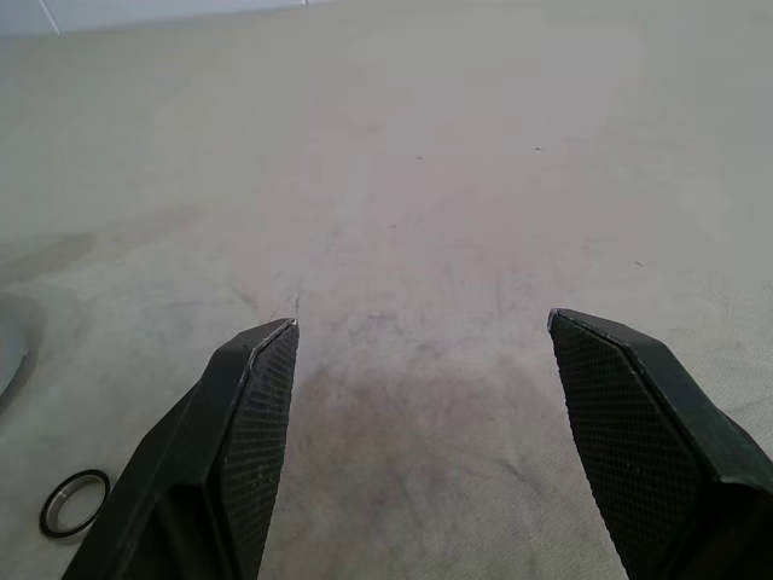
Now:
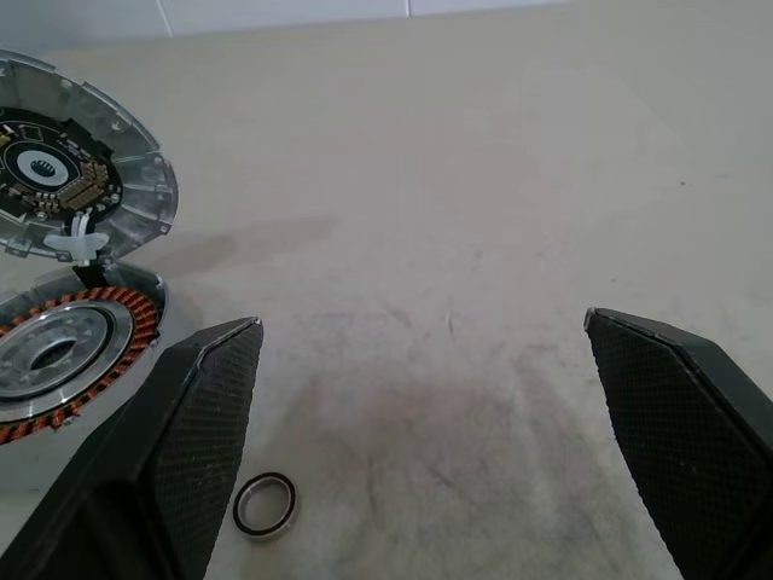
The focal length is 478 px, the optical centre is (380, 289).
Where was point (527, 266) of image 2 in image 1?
[382, 240]
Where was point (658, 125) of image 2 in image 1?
[525, 97]
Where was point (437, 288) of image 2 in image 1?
[291, 268]
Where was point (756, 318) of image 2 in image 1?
[588, 271]
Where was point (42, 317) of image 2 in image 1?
out of view
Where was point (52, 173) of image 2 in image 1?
out of view
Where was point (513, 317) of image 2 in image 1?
[362, 290]
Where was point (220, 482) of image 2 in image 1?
on the gripper
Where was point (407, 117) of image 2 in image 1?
[288, 104]
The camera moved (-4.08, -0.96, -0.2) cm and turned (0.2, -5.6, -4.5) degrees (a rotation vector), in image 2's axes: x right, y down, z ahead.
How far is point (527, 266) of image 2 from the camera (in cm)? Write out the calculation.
Match in image 1: (382, 240)
Lens distortion: small
Corrected for the turn = (382, 240) rotated by (-0.2, 5.6, 4.5) degrees = (433, 244)
Parallax in x = 433 - 527 = -94 px
Pixels from centre = 433 - 380 = 53 px
Depth = (focal length * move right - pixels from centre * move ahead) / parallax = (478 * (-4.08) - 53 * (-0.2)) / (-94) = (-1950.24 - (-10.6)) / (-94) = -1939.64 / (-94) = 20.6 cm
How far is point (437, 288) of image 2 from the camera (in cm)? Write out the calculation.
Match in image 1: (291, 268)
Lens distortion: small
Corrected for the turn = (291, 268) rotated by (-0.2, 5.6, 4.5) degrees = (340, 265)
Parallax in x = 340 - 437 = -97 px
Pixels from centre = 340 - 380 = -40 px
Depth = (focal length * move right - pixels from centre * move ahead) / parallax = (478 * (-4.08) - (-40) * (-0.2)) / (-97) = (-1950.24 - 8) / (-97) = -1958.24 / (-97) = 20.2 cm
